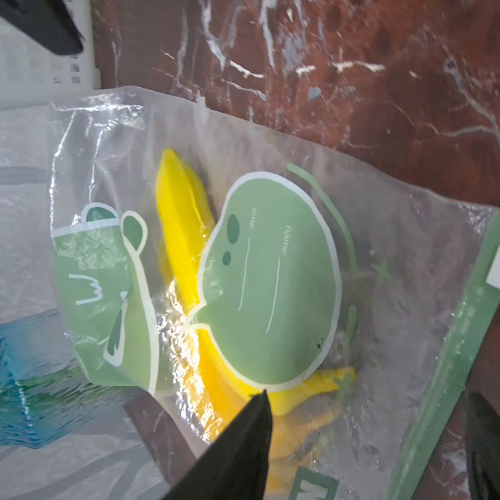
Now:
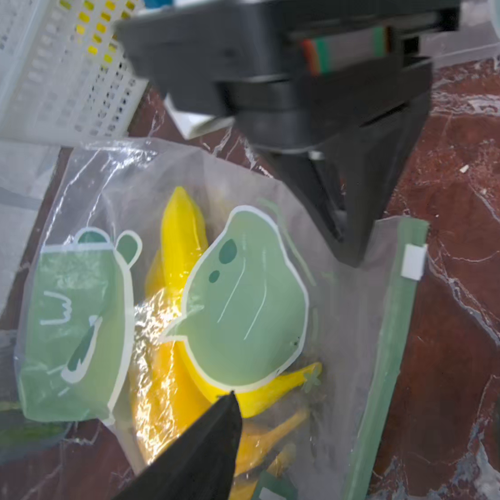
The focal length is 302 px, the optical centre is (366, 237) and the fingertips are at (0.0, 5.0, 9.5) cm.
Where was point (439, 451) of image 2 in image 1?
out of view
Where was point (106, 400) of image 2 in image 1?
[147, 384]
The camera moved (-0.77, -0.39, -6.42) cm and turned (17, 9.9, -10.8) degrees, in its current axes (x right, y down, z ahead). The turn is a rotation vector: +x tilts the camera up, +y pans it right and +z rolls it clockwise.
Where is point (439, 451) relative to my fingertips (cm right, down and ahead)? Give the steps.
Match in image 1: out of view, so can't triangulate
Depth by eye ≈ 16.1 cm
Right of the camera ≈ 3.9 cm
Down from the camera ≈ 10.7 cm
From the fingertips = (right, down, depth) - fingertips = (3.9, 10.7, 16.1) - (0.0, 5.0, 9.5) = (3.9, 5.7, 6.6) cm
Would the fingertips close on that exact spot? no
